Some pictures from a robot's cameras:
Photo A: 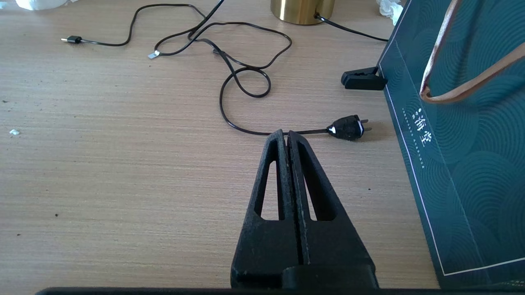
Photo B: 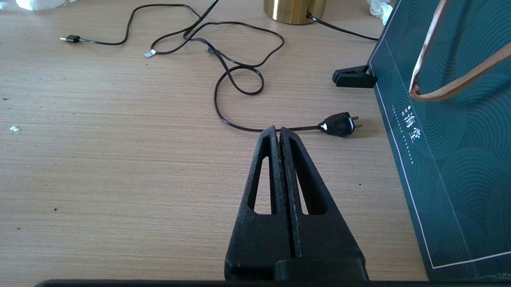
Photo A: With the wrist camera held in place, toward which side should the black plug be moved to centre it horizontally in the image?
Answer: Right
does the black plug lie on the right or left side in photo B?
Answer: Right
